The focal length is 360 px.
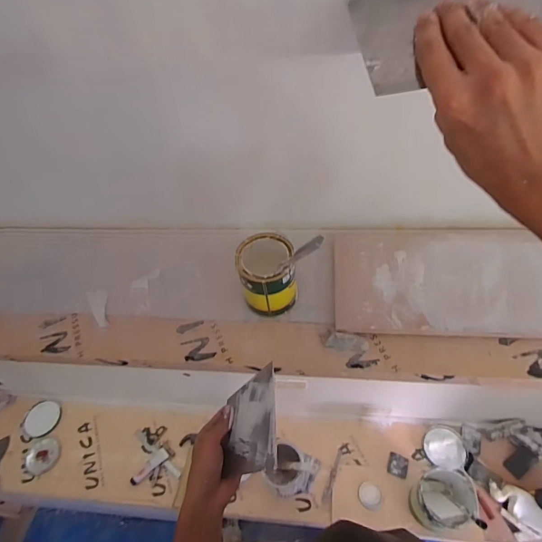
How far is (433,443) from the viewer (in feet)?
5.104

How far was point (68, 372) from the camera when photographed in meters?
1.841

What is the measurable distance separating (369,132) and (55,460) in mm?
1842

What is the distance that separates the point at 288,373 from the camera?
26.22 inches

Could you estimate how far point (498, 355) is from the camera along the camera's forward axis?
637 mm

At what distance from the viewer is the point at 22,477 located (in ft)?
5.106

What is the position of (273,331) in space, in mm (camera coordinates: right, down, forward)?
(4, 118, 706)

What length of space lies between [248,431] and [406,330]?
338 mm

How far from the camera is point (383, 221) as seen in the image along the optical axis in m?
0.803

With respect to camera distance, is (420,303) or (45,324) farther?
(45,324)

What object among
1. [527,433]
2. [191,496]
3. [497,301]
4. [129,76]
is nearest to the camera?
[191,496]

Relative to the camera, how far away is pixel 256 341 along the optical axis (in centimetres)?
69.7

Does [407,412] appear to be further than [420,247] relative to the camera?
Yes

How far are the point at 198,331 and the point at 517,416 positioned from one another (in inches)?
62.05

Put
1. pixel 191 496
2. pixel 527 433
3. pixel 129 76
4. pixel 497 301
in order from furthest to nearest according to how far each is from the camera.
pixel 527 433 > pixel 129 76 > pixel 497 301 > pixel 191 496

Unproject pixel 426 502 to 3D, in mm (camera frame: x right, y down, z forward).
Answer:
(531, 791, 1228)

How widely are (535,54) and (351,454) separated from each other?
1.641 metres

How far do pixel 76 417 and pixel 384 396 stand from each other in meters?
1.471

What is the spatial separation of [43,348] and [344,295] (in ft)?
2.003

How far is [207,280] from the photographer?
31.39 inches

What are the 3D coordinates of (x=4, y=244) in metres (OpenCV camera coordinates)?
(-0.675, -0.067, 0.914)

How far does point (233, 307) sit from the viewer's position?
766 mm
